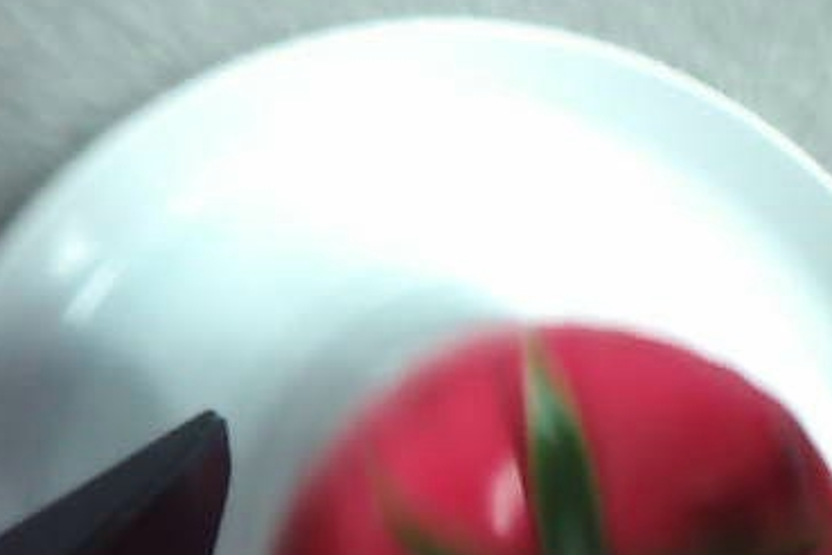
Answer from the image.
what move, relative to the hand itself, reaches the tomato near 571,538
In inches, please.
right: 0.1 inches; down: 0.5 inches; back: 0.2 inches

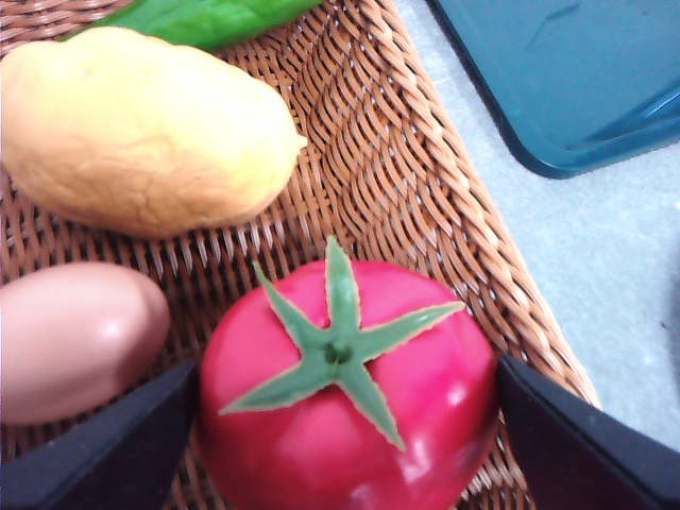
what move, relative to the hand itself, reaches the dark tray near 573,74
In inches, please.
right: 4.8 inches; up: 2.8 inches; forward: 7.0 inches

